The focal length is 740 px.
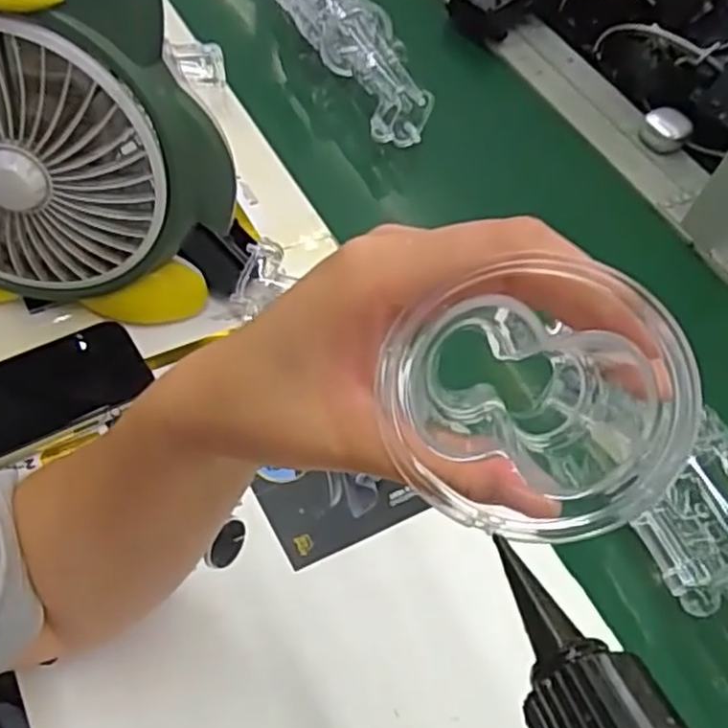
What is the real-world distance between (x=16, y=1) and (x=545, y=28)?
2.152 feet

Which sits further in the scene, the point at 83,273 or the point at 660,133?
the point at 660,133

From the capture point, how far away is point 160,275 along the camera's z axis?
53.8cm

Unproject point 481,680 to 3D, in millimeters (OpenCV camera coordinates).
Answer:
(70, 194, 441)

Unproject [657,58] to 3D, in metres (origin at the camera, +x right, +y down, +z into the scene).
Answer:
(0.288, -0.300, 0.802)

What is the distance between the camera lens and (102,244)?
499mm

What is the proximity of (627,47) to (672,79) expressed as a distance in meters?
0.062

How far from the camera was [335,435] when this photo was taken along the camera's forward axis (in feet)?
0.677

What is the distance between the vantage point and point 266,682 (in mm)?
412

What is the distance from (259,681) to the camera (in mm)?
412

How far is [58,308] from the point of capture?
54.6 centimetres

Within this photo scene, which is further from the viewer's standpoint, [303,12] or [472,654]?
[303,12]

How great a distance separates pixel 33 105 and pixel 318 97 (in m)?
0.380

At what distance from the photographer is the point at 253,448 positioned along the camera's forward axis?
0.226 metres

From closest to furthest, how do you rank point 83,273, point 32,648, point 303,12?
point 32,648
point 83,273
point 303,12

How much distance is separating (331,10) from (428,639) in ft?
2.008

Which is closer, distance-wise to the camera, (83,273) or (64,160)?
(64,160)

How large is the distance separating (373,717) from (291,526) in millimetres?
128

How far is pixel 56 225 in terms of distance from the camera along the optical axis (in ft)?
1.600

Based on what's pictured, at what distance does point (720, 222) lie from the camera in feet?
2.248

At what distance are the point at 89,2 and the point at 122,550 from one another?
0.293m

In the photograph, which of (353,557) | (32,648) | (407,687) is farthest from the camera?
(353,557)

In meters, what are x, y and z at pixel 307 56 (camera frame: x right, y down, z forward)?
(-0.066, -0.332, 0.839)
